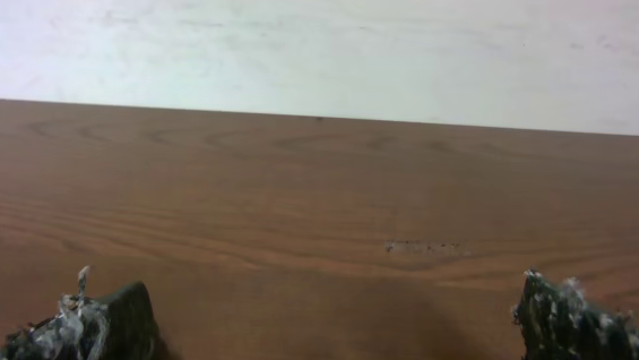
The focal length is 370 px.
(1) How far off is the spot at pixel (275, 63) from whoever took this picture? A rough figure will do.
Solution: 22 in
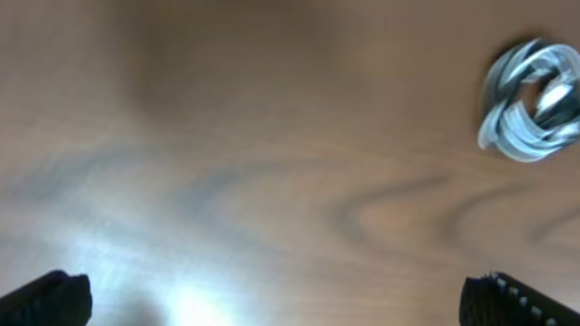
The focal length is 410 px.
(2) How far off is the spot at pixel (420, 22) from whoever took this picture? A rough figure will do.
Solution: 12 in
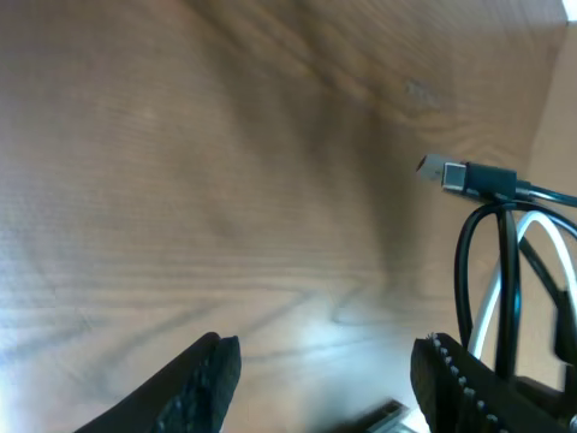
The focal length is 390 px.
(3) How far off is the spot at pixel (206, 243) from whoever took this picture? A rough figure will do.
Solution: 11 in
